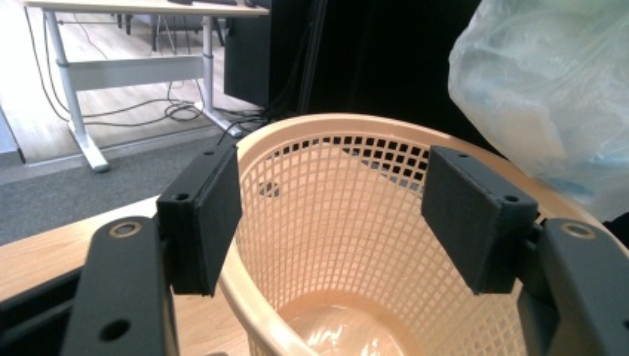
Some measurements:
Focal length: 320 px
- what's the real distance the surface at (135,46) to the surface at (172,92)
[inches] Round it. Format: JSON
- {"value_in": 43}
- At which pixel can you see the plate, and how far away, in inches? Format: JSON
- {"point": null, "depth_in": null}
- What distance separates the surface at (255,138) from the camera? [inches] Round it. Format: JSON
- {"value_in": 10}
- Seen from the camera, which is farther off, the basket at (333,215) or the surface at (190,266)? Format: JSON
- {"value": "basket at (333,215)"}
